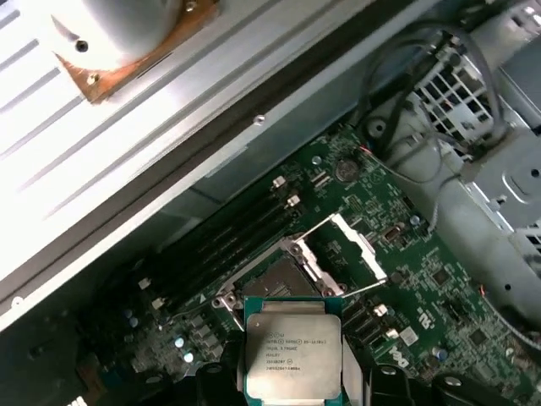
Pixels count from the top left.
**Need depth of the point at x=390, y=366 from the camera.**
11.0 cm

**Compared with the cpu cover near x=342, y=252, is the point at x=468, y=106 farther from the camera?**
No

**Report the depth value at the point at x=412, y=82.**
30.7 cm

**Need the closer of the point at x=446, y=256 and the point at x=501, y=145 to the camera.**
The point at x=501, y=145

